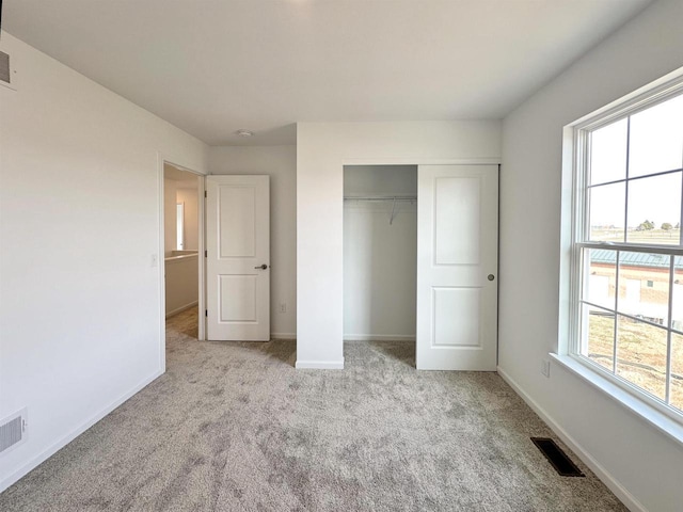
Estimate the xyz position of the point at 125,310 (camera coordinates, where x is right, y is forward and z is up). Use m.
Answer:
(-1.69, 2.44, -0.43)

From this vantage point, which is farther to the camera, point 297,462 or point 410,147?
point 410,147

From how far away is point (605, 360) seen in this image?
1804 mm

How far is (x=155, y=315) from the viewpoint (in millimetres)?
2801

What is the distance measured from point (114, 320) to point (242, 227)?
1643mm

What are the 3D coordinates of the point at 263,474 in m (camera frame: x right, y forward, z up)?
(-0.42, 1.69, -1.18)

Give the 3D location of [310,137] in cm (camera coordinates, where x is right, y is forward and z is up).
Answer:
(-29, 290, 110)

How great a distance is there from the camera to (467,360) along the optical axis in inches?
116

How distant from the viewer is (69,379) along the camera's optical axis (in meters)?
1.97

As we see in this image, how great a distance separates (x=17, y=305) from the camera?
167 cm

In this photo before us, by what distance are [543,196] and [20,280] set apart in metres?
3.24

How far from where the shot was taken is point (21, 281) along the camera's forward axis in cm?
168

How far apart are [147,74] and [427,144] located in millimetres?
2216

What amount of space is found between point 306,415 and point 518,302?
6.20 feet

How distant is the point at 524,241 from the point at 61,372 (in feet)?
10.8

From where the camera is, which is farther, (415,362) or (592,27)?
(415,362)

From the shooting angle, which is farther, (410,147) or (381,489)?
(410,147)

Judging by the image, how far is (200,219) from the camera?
143 inches

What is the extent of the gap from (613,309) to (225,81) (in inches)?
109

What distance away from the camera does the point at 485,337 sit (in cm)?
294

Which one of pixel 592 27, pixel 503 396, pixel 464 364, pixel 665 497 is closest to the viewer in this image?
pixel 665 497

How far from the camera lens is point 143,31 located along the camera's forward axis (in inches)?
63.3

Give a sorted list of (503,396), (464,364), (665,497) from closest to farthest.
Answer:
1. (665,497)
2. (503,396)
3. (464,364)
